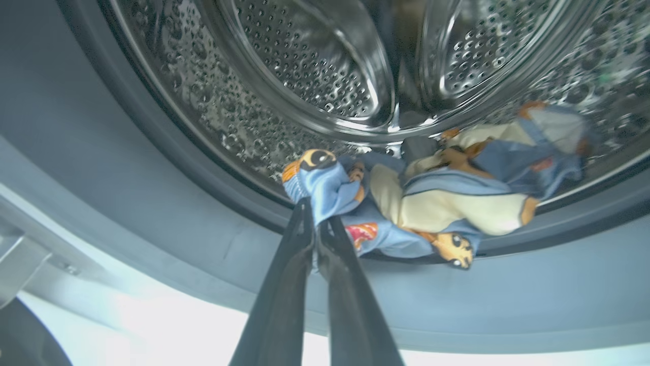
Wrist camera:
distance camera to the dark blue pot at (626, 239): not in view
smooth grey gasket (x, y): (127, 168)
